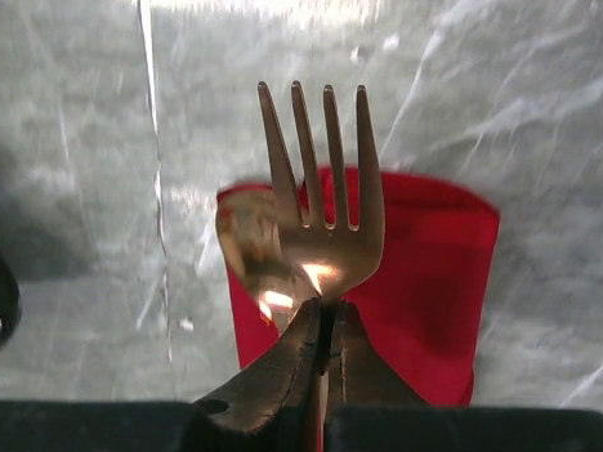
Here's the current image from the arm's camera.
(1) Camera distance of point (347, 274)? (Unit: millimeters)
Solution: Maybe 127 millimeters.
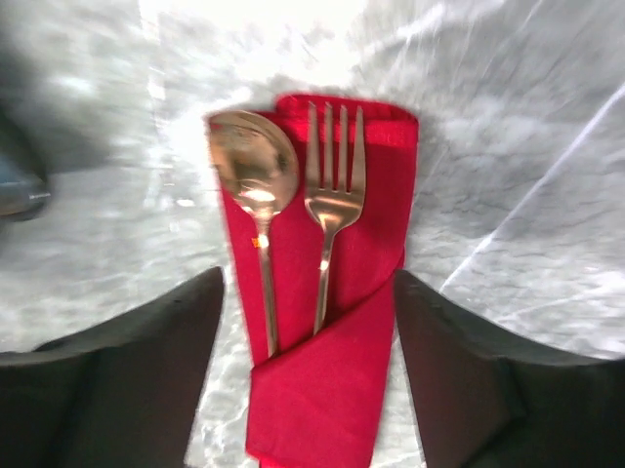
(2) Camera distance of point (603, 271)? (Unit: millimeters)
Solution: Maybe 180 millimeters.
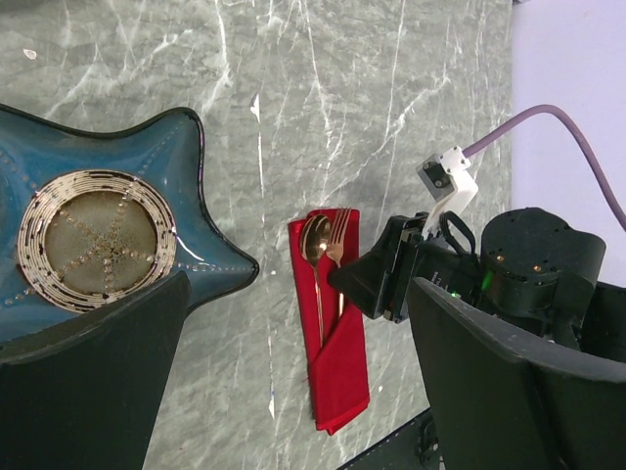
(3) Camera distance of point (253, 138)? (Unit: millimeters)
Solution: Maybe 369 millimeters.
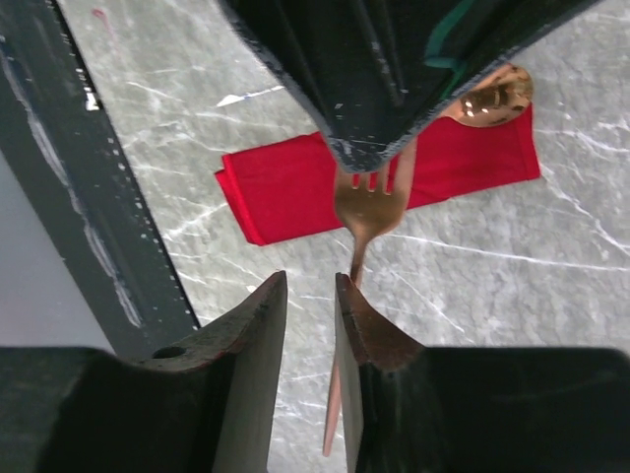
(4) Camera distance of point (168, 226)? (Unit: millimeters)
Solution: Maybe 376 millimeters.
